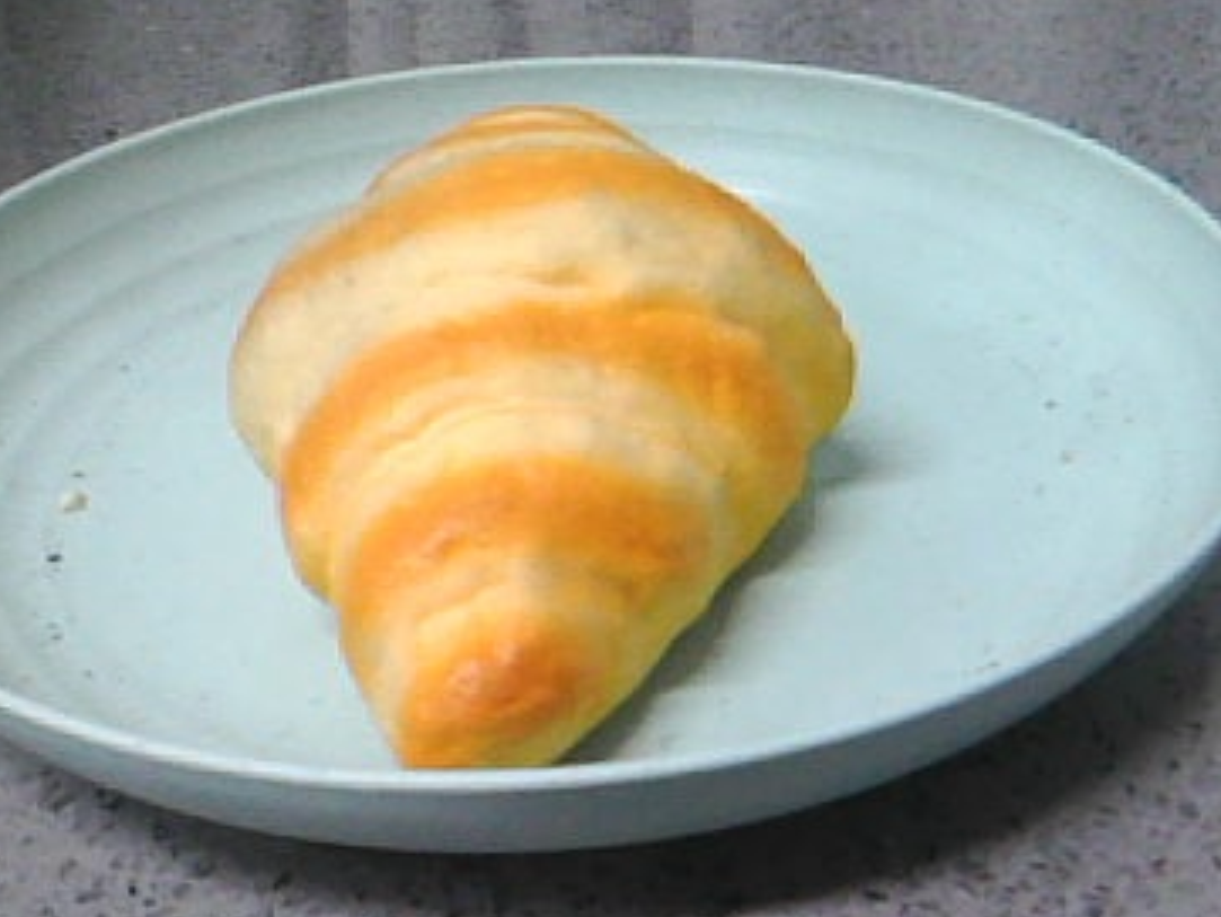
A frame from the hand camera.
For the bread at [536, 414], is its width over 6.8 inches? No.
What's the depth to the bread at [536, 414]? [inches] Maybe 7.6 inches.
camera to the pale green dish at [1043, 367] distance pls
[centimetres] The depth is 26.1 centimetres.
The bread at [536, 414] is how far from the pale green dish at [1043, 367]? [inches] Best guess: 4.0 inches.
